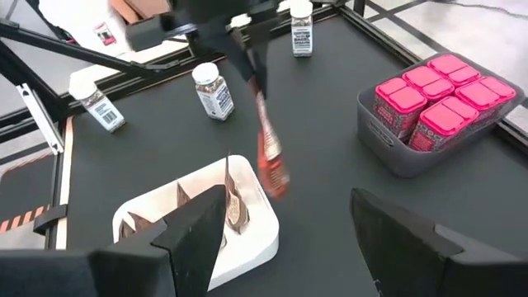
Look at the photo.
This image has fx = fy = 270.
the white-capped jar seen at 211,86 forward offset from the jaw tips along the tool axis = 0.381m
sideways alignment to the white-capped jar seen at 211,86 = left: 0.105m
